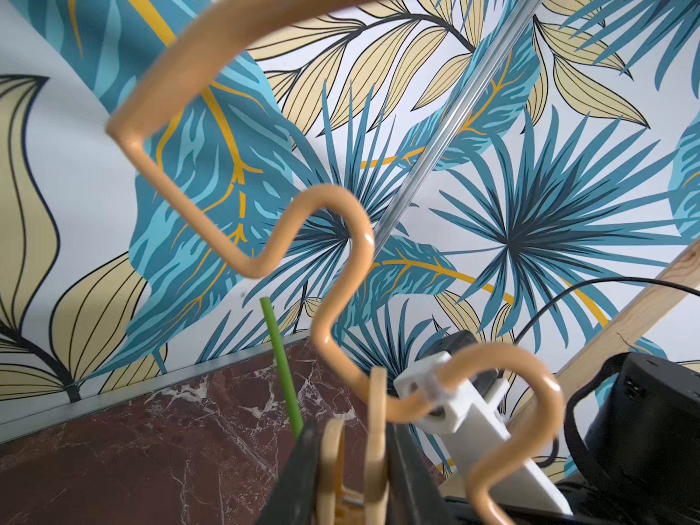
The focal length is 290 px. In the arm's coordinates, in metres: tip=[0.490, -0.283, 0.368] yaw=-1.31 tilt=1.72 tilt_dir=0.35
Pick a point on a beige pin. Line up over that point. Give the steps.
Beige pin: at (376, 409)
Spot straight below the gripper: (352, 427)
Offset right in the picture ≈ 0.000 m
Offset up in the picture ≈ -0.004 m
Picture right, in the arm's axes = (cos(yaw), sin(yaw)) = (cos(-1.31), sin(-1.31)) = (0.258, -0.966)
Picture up, in the arm's axes = (-sin(yaw), cos(yaw)) = (0.966, 0.258)
Move = offset right * picture right + offset up * picture up = 0.000 * (0.258, -0.966) + (-0.004) * (0.966, 0.258) = (-0.004, -0.001) m
New position = tip + move = (0.490, -0.283) + (-0.004, -0.001) = (0.486, -0.284) m
Distance to move = sqrt((-0.004)^2 + (-0.001)^2) = 0.004 m
Lined up already (within 0.02 m)? 0.004 < 0.02, so yes
